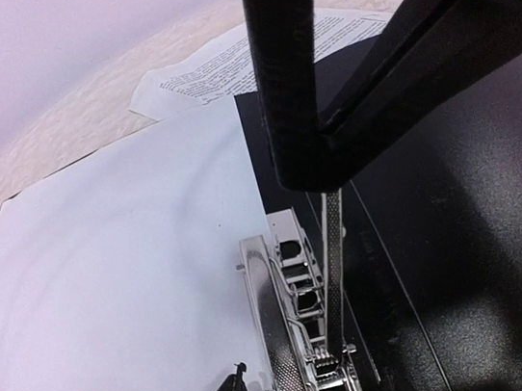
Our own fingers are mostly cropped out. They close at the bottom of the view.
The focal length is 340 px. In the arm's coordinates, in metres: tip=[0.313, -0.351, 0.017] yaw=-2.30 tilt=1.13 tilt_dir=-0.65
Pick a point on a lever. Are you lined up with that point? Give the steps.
Lever: at (334, 268)
Where the gripper would land if lowered straight down: (314, 388)
Offset right in the image ≈ 0.010 m
Offset up in the image ≈ 0.029 m
Image right, in the arm's axes = (cos(yaw), sin(yaw)) = (cos(-2.30), sin(-2.30)) = (-0.666, -0.746)
Image up, in the arm's axes = (-sin(yaw), cos(yaw)) = (0.746, -0.666)
Move = offset right * image right + offset up * image up = 0.010 * (-0.666, -0.746) + 0.029 * (0.746, -0.666) = (0.015, -0.027) m
Goal = tip + move = (0.313, -0.351) + (0.015, -0.027) = (0.328, -0.378) m
Length of the move = sqrt(0.015^2 + (-0.027)^2) = 0.031 m
Lined up (within 0.02 m)? 0.031 >= 0.02, so no
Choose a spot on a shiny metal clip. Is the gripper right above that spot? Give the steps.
Shiny metal clip: at (285, 343)
Where the gripper would land if lowered straight down: (314, 388)
Offset right in the image ≈ -0.010 m
Offset up in the image ≈ 0.015 m
Image right, in the arm's axes = (cos(yaw), sin(yaw)) = (cos(-2.30), sin(-2.30)) = (-0.666, -0.746)
Image up, in the arm's axes = (-sin(yaw), cos(yaw)) = (0.746, -0.666)
Move = offset right * image right + offset up * image up = -0.010 * (-0.666, -0.746) + 0.015 * (0.746, -0.666) = (0.018, -0.003) m
Goal = tip + move = (0.313, -0.351) + (0.018, -0.003) = (0.331, -0.354) m
Length of the move = sqrt(0.018^2 + (-0.003)^2) = 0.018 m
Lined up (within 0.02 m)? 0.018 < 0.02, so yes
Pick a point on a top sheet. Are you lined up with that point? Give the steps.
Top sheet: at (125, 275)
Where the gripper would land if lowered straight down: (314, 388)
Offset right in the image ≈ -0.089 m
Offset up in the image ≈ 0.050 m
Image right, in the arm's axes = (cos(yaw), sin(yaw)) = (cos(-2.30), sin(-2.30)) = (-0.666, -0.746)
Image up, in the arm's axes = (-sin(yaw), cos(yaw)) = (0.746, -0.666)
Move = offset right * image right + offset up * image up = -0.089 * (-0.666, -0.746) + 0.050 * (0.746, -0.666) = (0.097, 0.033) m
Goal = tip + move = (0.313, -0.351) + (0.097, 0.033) = (0.410, -0.318) m
Length of the move = sqrt(0.097^2 + 0.033^2) = 0.102 m
Lined up (within 0.02 m)? 0.102 >= 0.02, so no
